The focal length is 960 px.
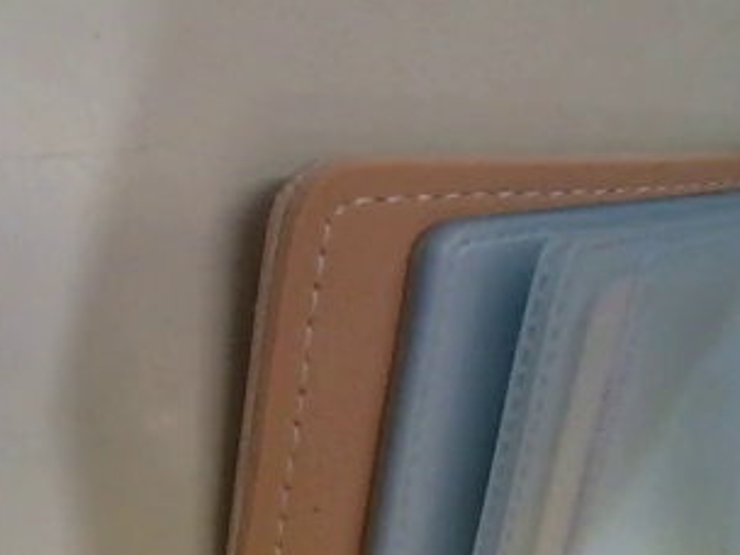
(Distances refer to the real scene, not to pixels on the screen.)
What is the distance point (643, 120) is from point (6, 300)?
0.215ft

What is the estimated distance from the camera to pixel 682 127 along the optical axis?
10.4cm

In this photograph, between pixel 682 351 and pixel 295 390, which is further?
pixel 682 351

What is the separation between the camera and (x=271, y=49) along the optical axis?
7.0 cm

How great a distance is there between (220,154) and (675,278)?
0.180ft

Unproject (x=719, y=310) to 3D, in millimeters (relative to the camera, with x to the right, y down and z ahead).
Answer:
(39, 4, 112)

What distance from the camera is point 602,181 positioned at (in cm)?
9.6

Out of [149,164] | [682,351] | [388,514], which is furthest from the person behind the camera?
[682,351]

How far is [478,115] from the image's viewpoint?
0.09 meters

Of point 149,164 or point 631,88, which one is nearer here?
point 149,164

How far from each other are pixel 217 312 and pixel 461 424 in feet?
0.09

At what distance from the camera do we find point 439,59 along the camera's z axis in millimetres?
81

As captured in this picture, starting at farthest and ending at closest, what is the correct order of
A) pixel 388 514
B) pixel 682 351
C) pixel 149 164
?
1. pixel 682 351
2. pixel 388 514
3. pixel 149 164

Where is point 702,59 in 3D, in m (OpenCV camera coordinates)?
(0.033, -0.021, 0.103)

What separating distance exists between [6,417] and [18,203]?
0.01 meters

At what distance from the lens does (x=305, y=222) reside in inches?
2.85

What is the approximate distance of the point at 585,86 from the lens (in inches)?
3.66

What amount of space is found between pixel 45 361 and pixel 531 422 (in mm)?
50

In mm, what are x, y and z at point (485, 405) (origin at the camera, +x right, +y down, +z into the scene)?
(11, 12, 92)

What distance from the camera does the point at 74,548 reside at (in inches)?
2.80

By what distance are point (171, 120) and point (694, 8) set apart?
0.06 metres

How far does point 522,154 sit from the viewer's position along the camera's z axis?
0.09m
